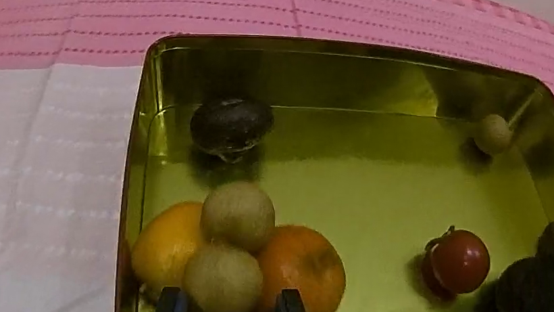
Prompt: If a tool sweeps the tan fruit located at [239, 214] leftward in the camera image, does the tan fruit located at [239, 214] get closer to the dark fruit located at [457, 257]?
Response: No

Prompt: If the tan fruit located at [239, 214] were nudged slightly to the right from the camera's view, would the tan fruit located at [239, 214] and the dark fruit located at [457, 257] end up further apart or closer together?
Response: Closer together

